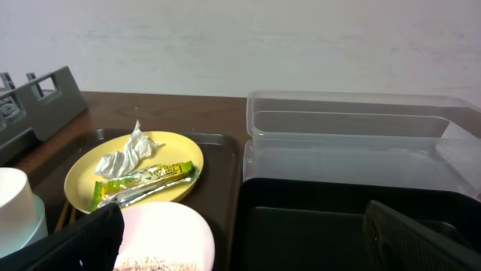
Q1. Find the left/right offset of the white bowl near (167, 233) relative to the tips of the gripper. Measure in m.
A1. 0.074 left

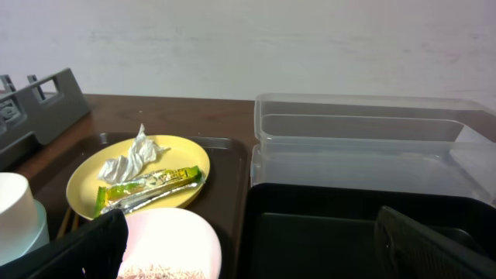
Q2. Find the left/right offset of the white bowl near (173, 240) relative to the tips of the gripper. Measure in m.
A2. 0.073 left

